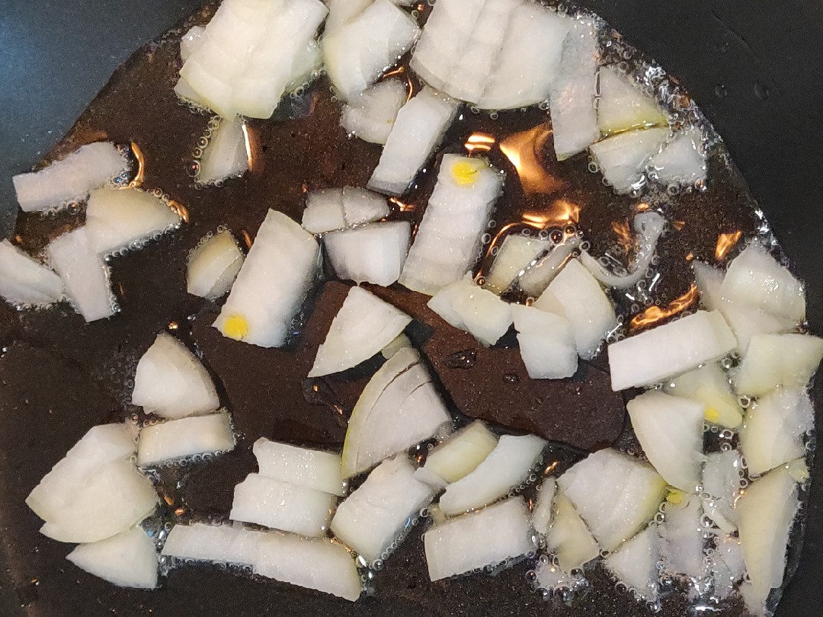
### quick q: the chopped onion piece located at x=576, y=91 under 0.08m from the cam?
no

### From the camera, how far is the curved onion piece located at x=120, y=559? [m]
0.161

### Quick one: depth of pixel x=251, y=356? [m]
0.161

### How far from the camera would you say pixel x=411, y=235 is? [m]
0.158

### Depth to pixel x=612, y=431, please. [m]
0.155

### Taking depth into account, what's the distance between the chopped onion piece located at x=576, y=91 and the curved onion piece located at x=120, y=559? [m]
0.123

